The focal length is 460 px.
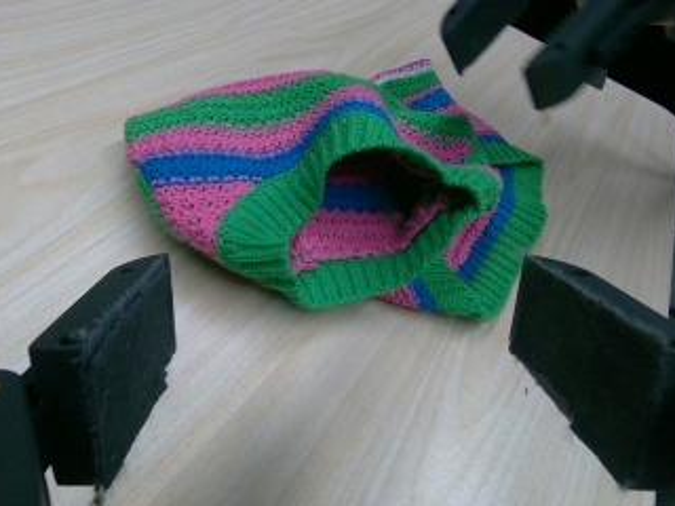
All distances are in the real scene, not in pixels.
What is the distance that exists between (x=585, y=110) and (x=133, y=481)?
386mm

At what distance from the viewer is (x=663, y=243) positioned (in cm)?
27.7

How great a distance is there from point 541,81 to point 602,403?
0.390 feet

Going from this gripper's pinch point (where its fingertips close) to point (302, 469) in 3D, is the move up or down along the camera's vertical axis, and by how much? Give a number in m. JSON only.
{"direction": "down", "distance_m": 0.057}

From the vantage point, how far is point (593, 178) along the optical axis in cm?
30.1

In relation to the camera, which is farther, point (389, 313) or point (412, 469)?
point (389, 313)

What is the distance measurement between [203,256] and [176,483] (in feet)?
0.26

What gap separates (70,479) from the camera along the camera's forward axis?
6.6 centimetres

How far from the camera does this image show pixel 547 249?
23.9 centimetres

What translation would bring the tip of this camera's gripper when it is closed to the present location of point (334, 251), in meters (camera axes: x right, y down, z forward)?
(-0.003, -0.008, 0.062)

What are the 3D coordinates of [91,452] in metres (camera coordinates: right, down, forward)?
(-0.037, 0.030, 0.065)

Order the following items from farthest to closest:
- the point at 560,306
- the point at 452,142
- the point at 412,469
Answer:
1. the point at 452,142
2. the point at 412,469
3. the point at 560,306

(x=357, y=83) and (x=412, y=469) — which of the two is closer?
(x=412, y=469)

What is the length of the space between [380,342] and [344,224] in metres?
0.05

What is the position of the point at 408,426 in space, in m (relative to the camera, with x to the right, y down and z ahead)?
(0.023, 0.058, 0.154)

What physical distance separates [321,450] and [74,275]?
100 mm

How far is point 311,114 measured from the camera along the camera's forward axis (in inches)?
7.32

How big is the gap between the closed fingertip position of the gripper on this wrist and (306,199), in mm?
58

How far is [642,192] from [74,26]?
35.6 centimetres

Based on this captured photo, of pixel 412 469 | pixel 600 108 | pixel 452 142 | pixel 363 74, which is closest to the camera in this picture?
pixel 412 469

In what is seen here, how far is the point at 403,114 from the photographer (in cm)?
20.5

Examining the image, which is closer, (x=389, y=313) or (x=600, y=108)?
(x=389, y=313)

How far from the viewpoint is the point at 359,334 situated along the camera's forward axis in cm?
17.1

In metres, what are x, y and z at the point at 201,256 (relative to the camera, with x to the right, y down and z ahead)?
(-0.052, 0.001, 0.171)

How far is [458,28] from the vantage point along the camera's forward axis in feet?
0.59

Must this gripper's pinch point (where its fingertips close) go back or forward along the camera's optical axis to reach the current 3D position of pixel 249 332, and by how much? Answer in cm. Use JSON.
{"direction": "forward", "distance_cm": 4.4}

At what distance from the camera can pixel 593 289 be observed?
0.08 metres
